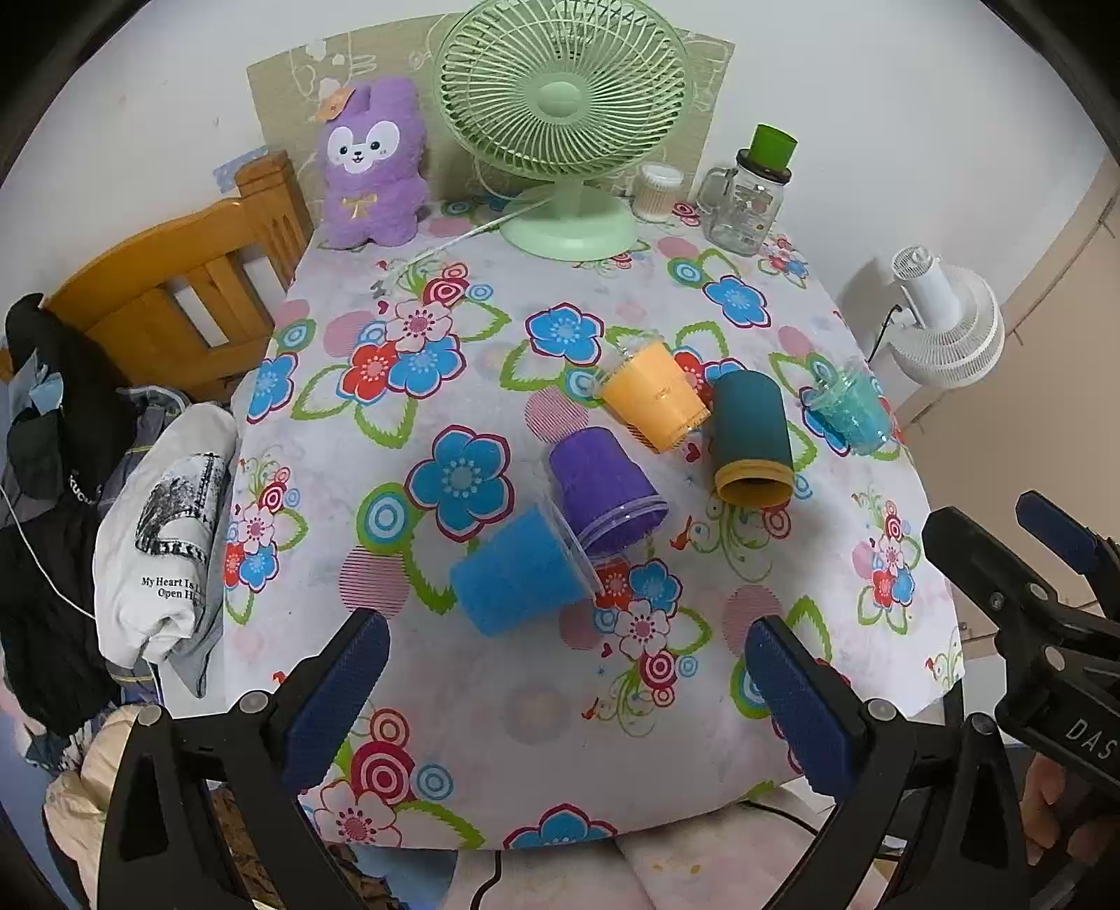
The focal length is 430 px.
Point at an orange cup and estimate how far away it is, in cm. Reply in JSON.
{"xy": [643, 386], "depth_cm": 31.2}
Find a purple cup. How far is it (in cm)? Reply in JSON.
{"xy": [608, 500], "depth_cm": 26.3}
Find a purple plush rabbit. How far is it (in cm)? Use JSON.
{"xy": [371, 146], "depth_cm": 32.9}
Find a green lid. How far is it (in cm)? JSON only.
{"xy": [771, 146], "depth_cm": 33.9}
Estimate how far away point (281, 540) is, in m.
0.299
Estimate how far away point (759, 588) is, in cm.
31.6
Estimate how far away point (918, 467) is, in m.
1.107
